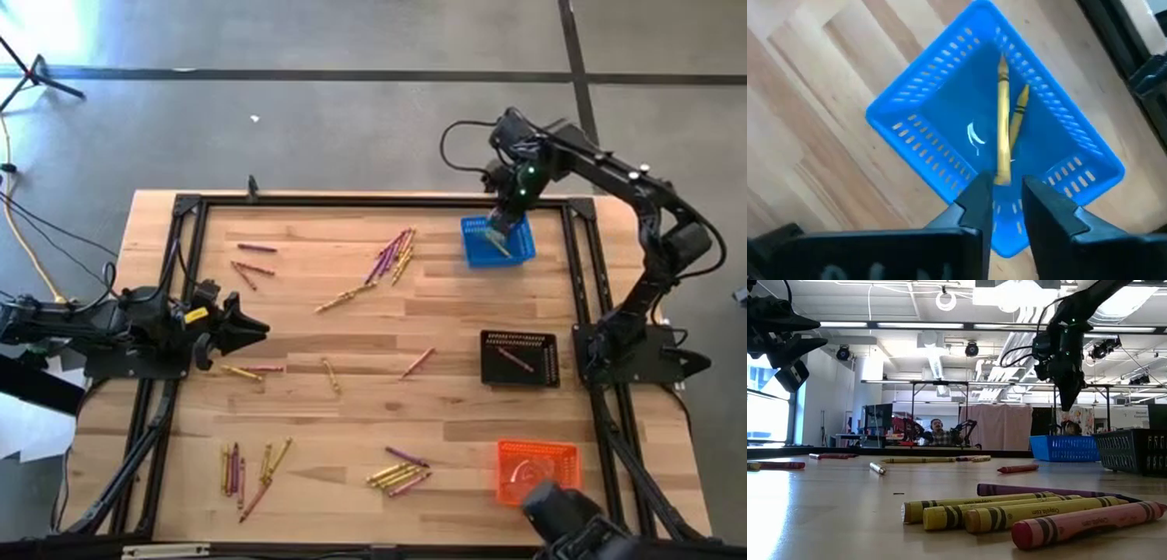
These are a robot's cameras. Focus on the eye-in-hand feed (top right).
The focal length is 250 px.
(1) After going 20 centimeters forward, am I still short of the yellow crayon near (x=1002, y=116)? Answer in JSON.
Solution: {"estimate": false}
